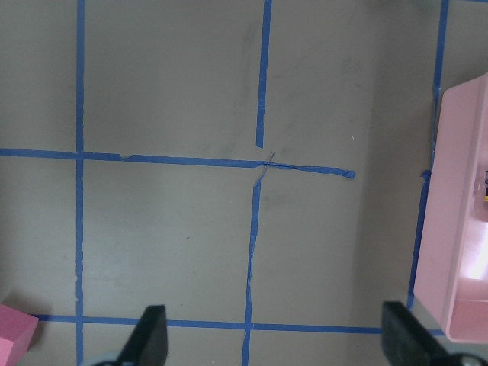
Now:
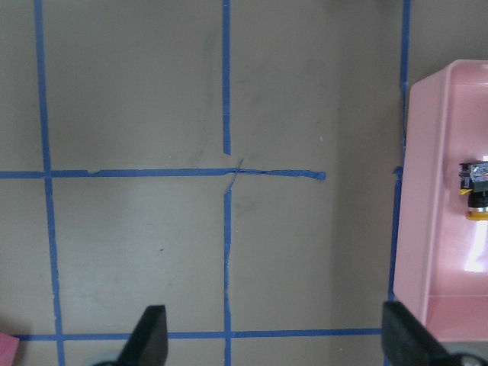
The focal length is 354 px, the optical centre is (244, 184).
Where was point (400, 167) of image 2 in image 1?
[428, 170]
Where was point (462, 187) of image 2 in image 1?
[487, 193]
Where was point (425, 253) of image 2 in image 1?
[452, 255]
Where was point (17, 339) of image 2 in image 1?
[37, 319]
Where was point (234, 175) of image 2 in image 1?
[265, 168]
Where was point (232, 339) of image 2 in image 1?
[252, 331]
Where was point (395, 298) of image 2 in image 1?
[414, 299]
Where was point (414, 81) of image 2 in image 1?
[447, 86]
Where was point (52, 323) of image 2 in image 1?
[73, 305]
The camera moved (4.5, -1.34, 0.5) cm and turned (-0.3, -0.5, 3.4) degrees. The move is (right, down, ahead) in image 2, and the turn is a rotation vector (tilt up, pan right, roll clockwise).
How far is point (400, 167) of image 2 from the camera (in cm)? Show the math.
Match in image 1: (428, 170)
Lens distortion: small
With the camera's turn undone = (428, 170) rotated by (0.3, 0.5, -3.4) degrees = (431, 157)
Shift in x = 431 - 400 = 31 px
Pixels from centre = 431 - 244 = 187 px
Depth = (focal length * move right - pixels from centre * move ahead) / shift = (354 * 4.5 - 187 * 0.5) / 31 = (1593 - 93.5) / 31 = 1499.5 / 31 = 48.4 cm
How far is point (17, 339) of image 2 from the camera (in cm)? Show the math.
Match in image 1: (37, 319)
Lens distortion: small
With the camera's turn undone = (37, 319) rotated by (0.3, 0.5, -3.4) degrees = (50, 328)
Shift in x = 50 - 17 = 33 px
Pixels from centre = 50 - 244 = -194 px
Depth = (focal length * move right - pixels from centre * move ahead) / shift = (354 * 4.5 - (-194) * 0.5) / 33 = (1593 - (-97)) / 33 = 1690 / 33 = 51.2 cm
